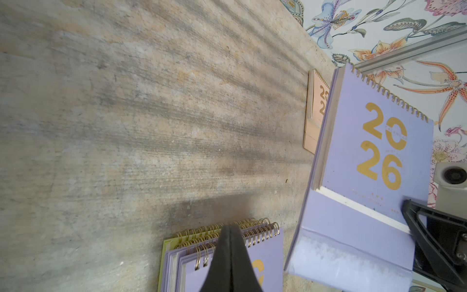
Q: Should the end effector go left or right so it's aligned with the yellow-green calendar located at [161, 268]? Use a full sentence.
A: To grasp the yellow-green calendar located at [161, 268], the jaws have to slide left.
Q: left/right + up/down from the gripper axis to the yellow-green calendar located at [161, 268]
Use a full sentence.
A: In the gripper's own frame, pointing the fingers straight at the yellow-green calendar located at [161, 268] calls for a shift of 0.074 m left and 0.101 m down.
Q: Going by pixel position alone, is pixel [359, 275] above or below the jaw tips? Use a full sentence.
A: Pixel [359, 275] appears below the jaw tips in the camera image.
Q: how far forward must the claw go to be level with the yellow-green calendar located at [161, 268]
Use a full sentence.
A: The yellow-green calendar located at [161, 268] lies ahead of the gripper tips, along the gripper axis, by 0.036 m.
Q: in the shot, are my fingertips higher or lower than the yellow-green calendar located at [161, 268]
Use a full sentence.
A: The fingertips are higher in the shot.
